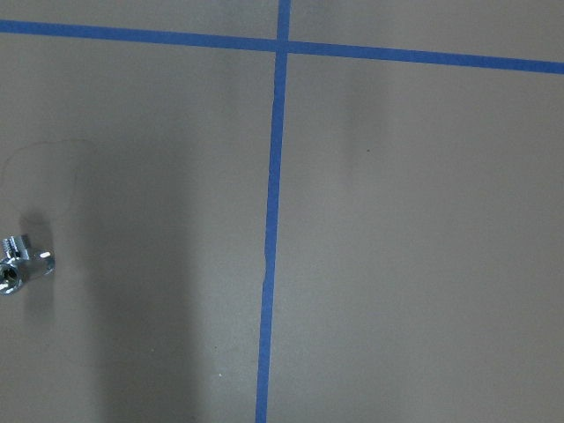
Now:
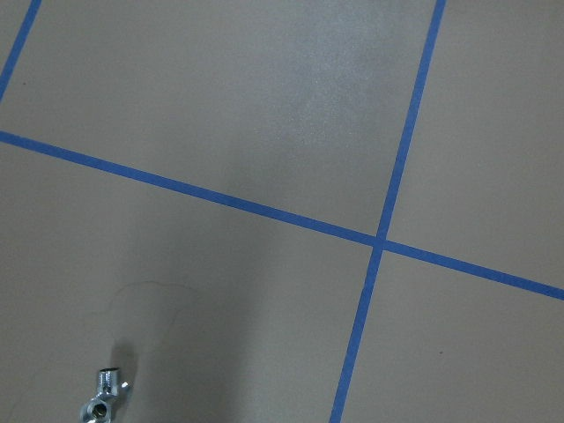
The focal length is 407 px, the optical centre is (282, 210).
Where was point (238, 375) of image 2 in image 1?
[160, 219]
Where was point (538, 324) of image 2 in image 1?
[466, 101]
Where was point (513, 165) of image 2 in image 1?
out of view
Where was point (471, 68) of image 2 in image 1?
out of view
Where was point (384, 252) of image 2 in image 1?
[289, 55]
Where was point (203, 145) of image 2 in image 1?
out of view
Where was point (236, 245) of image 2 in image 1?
[122, 82]
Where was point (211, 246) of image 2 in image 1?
[95, 89]
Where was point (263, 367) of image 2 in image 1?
[185, 205]
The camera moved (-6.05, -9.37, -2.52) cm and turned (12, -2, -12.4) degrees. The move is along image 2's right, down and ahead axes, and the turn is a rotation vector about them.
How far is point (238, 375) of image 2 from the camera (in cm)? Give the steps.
Same point in image 1: (160, 219)
Lens distortion: small
With the camera's turn undone = (160, 219) rotated by (-12, 2, 12.4) degrees = (165, 279)
Shift in y = 279 - 375 = -96 px
Pixels from centre = 279 - 210 = 69 px
Depth = (focal length * move down - pixels from centre * move ahead) / shift = (407 * (-9.37) - 69 * (-2.52)) / (-96) = (-3813.59 - (-173.88)) / (-96) = -3639.71 / (-96) = 37.9 cm
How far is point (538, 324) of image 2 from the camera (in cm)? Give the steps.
Same point in image 1: (466, 101)
Lens distortion: small
With the camera's turn undone = (466, 101) rotated by (-12, 2, 12.4) degrees = (489, 230)
Shift in y = 230 - 324 = -94 px
Pixels from centre = 230 - 210 = 20 px
Depth = (focal length * move down - pixels from centre * move ahead) / shift = (407 * (-9.37) - 20 * (-2.52)) / (-94) = (-3813.59 - (-50.4)) / (-94) = -3763.19 / (-94) = 40.0 cm
